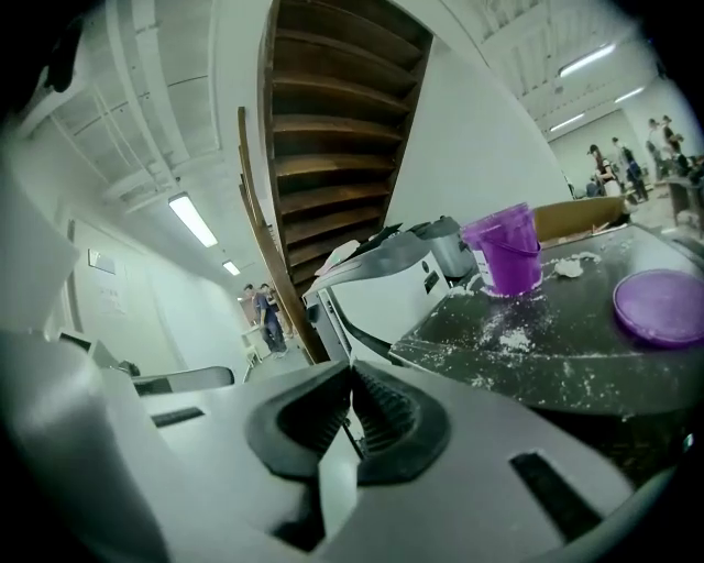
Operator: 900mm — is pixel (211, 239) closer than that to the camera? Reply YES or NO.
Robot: NO
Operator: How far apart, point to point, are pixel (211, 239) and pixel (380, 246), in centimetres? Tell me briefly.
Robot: The 3D distance between pixel (211, 239) and pixel (380, 246) comes to 247.6cm.
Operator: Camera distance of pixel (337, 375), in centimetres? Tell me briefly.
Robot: In this image, the depth of pixel (337, 375) is roughly 8.9cm.
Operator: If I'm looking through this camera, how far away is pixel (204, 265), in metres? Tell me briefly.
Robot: The distance from the camera to pixel (204, 265) is 2.932m.
